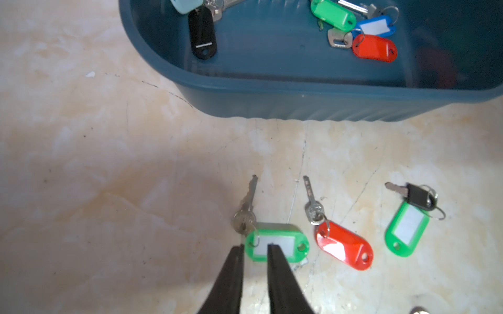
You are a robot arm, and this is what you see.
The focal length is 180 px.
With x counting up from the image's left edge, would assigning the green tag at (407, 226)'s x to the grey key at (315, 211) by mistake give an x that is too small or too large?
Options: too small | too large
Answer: too large
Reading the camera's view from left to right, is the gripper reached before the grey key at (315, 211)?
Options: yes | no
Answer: yes
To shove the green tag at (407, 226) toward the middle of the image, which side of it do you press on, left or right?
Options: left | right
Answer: right
